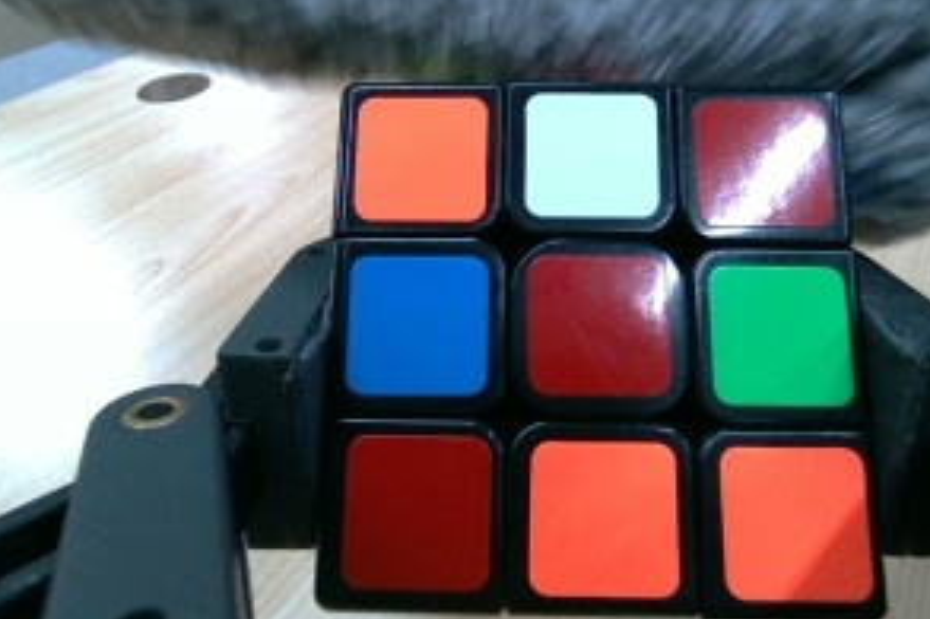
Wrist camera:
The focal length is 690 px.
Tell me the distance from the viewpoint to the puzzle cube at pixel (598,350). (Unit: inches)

3.1

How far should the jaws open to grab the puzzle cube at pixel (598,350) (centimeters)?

6.1

